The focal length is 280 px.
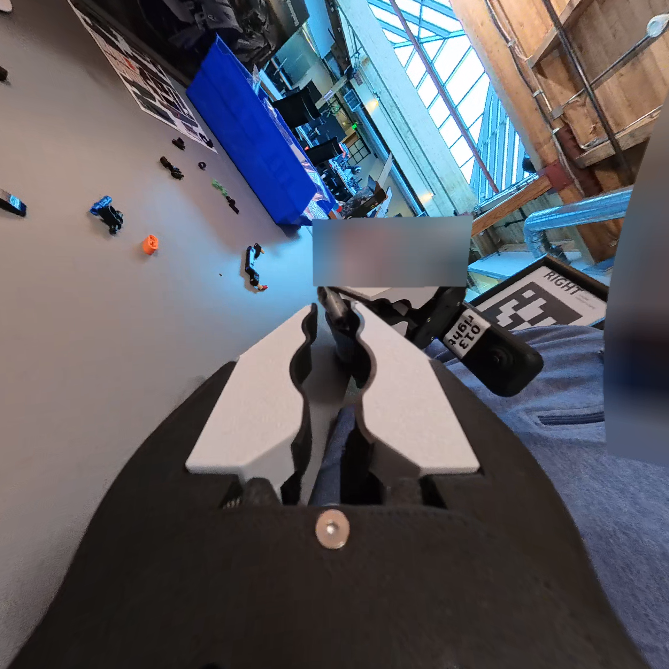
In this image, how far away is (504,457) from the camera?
0.065 meters

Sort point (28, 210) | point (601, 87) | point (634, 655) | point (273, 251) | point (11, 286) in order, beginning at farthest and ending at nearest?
point (601, 87) → point (273, 251) → point (28, 210) → point (11, 286) → point (634, 655)

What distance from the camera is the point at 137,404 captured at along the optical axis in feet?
0.511

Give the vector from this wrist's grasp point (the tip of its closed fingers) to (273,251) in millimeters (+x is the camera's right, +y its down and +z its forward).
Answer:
(-99, -118, 300)

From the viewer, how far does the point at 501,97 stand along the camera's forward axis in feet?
11.386

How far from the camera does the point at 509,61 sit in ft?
10.665

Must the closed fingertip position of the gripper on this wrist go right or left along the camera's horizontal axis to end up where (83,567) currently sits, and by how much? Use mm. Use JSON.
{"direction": "left", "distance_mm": 43}

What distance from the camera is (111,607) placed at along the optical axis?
0.041 metres

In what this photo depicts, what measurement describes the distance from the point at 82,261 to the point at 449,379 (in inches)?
8.51

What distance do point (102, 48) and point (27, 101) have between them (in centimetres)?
22.1

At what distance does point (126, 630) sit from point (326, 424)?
282 mm

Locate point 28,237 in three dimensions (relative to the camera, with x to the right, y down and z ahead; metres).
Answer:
(-0.166, -0.053, 0.153)

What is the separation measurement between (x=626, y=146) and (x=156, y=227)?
4.156 meters

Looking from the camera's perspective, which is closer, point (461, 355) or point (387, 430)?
point (387, 430)

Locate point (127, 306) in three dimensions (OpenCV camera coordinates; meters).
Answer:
(-0.134, -0.018, 0.182)

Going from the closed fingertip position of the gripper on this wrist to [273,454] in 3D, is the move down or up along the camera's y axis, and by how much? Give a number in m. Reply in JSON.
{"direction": "down", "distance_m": 0.044}

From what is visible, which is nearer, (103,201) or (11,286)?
(11,286)

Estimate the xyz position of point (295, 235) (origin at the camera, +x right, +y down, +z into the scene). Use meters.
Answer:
(-0.084, -0.217, 0.614)

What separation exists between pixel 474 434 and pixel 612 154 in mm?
4427

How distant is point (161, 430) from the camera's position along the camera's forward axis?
7.1cm

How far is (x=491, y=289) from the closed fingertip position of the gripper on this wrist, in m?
0.705

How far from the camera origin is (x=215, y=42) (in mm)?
449

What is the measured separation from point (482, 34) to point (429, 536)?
5.022 metres

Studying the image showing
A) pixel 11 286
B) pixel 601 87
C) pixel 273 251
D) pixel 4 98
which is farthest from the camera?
pixel 601 87

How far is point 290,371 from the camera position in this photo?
0.090 metres

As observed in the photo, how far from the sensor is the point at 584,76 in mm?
2483

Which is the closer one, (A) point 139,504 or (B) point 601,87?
(A) point 139,504
